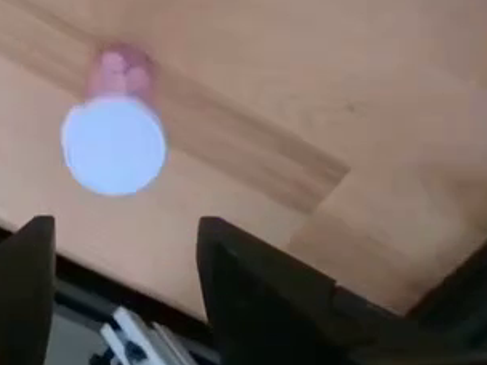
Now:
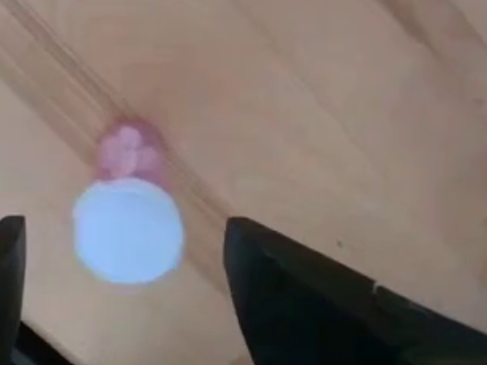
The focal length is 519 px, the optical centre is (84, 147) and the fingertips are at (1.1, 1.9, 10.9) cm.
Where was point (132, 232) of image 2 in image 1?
[115, 144]
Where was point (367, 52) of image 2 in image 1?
out of view
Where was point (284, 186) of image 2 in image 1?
[279, 67]
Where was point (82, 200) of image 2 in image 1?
[65, 129]
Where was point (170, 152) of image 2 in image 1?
[160, 68]
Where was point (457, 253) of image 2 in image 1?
[480, 84]
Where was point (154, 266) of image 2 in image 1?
[146, 169]
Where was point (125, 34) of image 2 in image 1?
out of view
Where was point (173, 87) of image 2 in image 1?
[142, 4]
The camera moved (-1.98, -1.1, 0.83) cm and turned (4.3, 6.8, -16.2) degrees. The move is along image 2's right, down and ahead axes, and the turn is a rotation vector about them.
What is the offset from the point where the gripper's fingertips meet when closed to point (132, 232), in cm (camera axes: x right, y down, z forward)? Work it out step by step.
In image 1: (115, 144)
Lens distortion: small
With the camera's turn undone = (115, 144) rotated by (-4.3, -6.8, 16.2) degrees = (48, 183)
Shift in x = 48 - 132 = -84 px
Pixels from centre = 48 - 84 = -36 px
Depth = (focal length * move right - pixels from centre * move ahead) / shift = (519 * (-1.98) - (-36) * 0.83) / (-84) = (-1027.62 - (-29.88)) / (-84) = -997.74 / (-84) = 11.9 cm
Right of the camera = (x - centre x) * depth / focal length = (132 - 84) * 11.9 / 519 = 1.1 cm
Down from the camera = (y - centre y) * depth / focal length = (232 - 147) * 11.9 / 519 = 1.9 cm
From the fingertips = (right, down, depth) - fingertips = (1.1, 1.9, 11.9) - (1.1, 1.9, 10.9) = (0.0, 0.0, 1.0) cm
Would closing now pinch that exact spot? maybe
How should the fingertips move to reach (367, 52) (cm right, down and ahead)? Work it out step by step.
In image 1: out of view, so can't triangulate
Estimated depth: about 16.4 cm
Right of the camera: about 9.1 cm
Down from the camera: about -3.1 cm
From the fingertips = (right, down, depth) - fingertips = (9.1, -3.1, 16.4) - (1.1, 1.9, 10.9) = (8.0, -5.0, 5.5) cm
Would closing now pinch that exact spot? no
